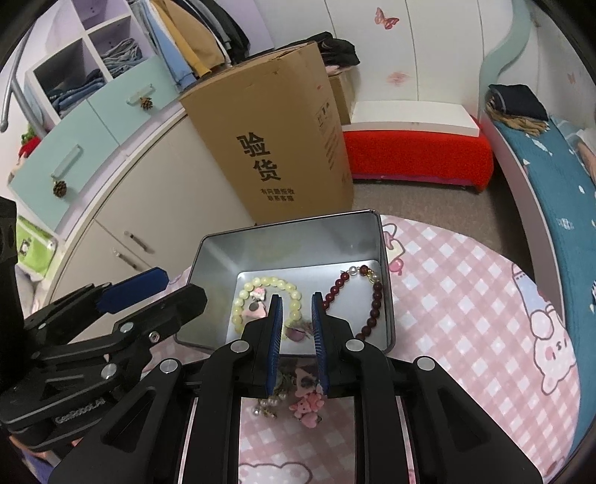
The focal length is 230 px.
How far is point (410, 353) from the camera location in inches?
5.78

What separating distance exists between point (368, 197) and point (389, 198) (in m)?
0.12

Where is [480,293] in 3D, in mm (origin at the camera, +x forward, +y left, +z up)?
(147, -161, -39)

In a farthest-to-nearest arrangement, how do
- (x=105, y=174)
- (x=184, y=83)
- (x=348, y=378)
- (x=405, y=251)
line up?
1. (x=184, y=83)
2. (x=105, y=174)
3. (x=405, y=251)
4. (x=348, y=378)

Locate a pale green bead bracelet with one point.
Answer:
(242, 298)

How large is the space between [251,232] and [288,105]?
564mm

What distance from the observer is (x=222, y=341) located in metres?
0.19

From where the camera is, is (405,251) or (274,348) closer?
(274,348)

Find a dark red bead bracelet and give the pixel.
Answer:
[376, 298]

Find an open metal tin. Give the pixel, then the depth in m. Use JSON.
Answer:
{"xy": [282, 245], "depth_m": 0.194}

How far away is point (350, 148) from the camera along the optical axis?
1.03 m

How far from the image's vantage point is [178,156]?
2.374 feet

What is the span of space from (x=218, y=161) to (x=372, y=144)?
70.9 cm

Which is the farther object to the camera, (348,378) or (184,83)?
(184,83)

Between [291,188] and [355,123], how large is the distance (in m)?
0.47

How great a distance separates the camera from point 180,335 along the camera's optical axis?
14.4cm

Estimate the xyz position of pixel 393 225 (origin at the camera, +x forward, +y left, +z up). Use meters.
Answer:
(0.214, -0.100, 0.022)

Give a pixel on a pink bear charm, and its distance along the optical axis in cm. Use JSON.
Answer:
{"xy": [307, 406], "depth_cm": 14.4}

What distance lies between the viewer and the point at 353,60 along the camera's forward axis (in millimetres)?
798

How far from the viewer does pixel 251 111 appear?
62.3 centimetres

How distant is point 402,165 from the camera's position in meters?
1.01
